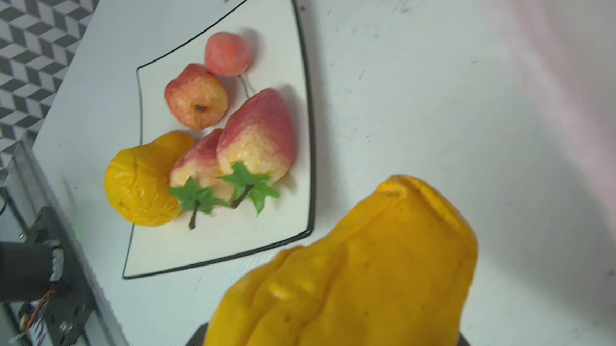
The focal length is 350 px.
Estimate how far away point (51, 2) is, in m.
0.581
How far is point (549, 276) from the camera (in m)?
0.171
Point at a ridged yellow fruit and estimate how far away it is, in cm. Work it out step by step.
Position in the image: (340, 305)
Endpoints: (222, 297), (458, 335)
Span in the image = √((458 - 222)² + (335 - 297)²) = 239 px
Real span ≈ 5.0 cm
Depth = focal length · real span / span in the image = 350 · 5.0 / 239 = 7.3 cm
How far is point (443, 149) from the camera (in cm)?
21.3
